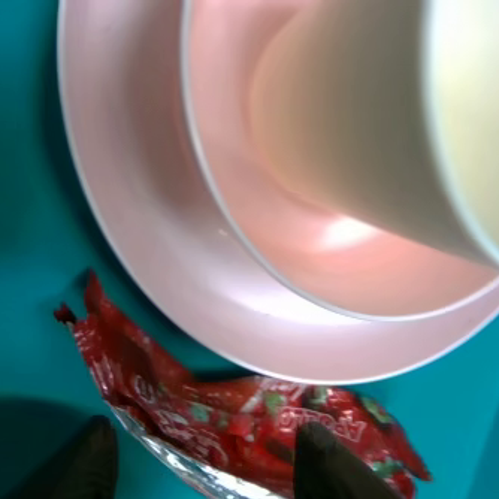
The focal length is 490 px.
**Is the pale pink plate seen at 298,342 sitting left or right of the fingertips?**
That's right.

